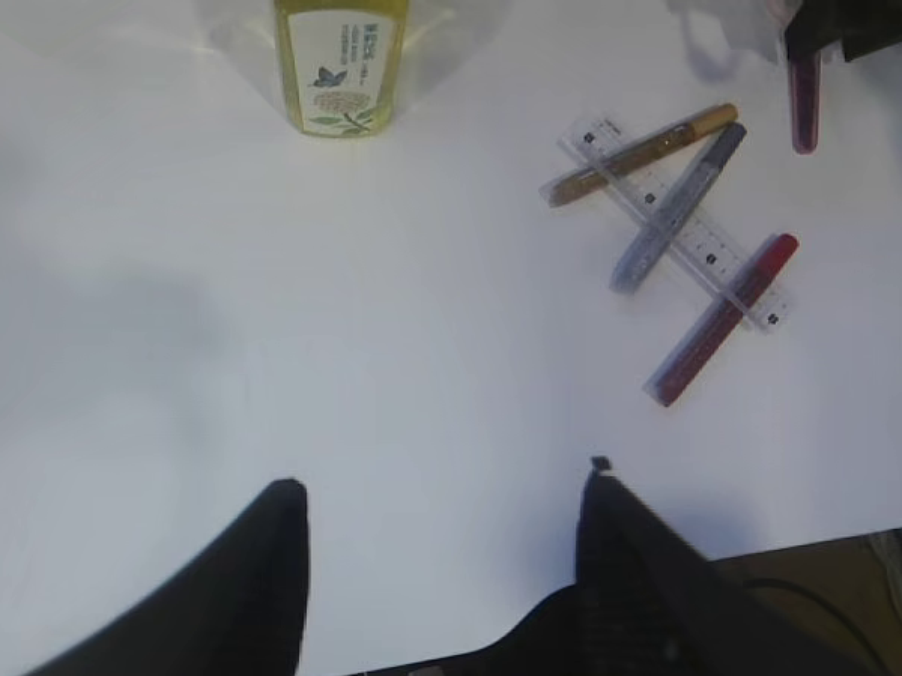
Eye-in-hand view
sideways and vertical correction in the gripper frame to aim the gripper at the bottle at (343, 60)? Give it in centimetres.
4.4 to the left, 6.9 up

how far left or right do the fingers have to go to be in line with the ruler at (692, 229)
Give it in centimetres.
15.3 to the right

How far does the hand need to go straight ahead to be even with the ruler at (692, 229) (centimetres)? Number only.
34.2

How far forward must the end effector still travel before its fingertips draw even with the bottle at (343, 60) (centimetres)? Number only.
25.9

